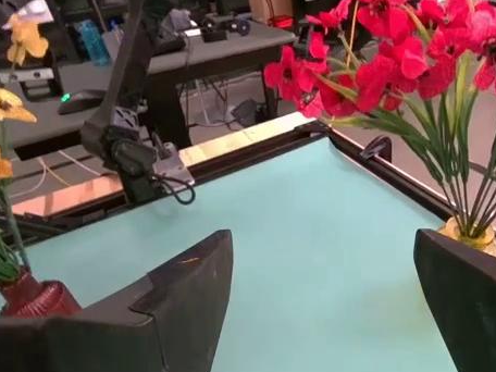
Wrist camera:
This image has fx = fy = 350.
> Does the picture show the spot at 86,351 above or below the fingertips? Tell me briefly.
In the picture, the spot at 86,351 is below the fingertips.
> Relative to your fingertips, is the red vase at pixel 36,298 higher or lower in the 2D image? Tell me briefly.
In the 2D image, the red vase at pixel 36,298 appears lower than the fingertips.
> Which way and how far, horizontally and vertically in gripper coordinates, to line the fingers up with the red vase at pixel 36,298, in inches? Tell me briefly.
You'd move 10.4 in left and 6.6 in down.
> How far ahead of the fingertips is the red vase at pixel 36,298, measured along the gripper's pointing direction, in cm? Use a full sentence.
The remaining forward travel before the fingers are even with the red vase at pixel 36,298 is 18.2 cm.
